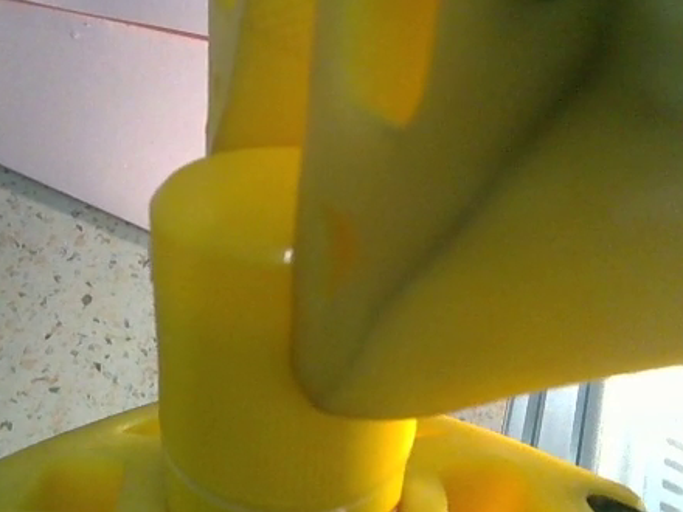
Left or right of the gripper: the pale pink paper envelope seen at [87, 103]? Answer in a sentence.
Relative to the gripper, the pale pink paper envelope seen at [87, 103] is on the left.
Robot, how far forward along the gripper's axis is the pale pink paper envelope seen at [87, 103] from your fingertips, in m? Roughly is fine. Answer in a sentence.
In the gripper's forward direction, the gap from the tips to the pale pink paper envelope seen at [87, 103] measures 0.15 metres.
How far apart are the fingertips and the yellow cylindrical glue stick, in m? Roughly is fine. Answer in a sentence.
The gap from the gripper tips to the yellow cylindrical glue stick is around 0.04 metres.
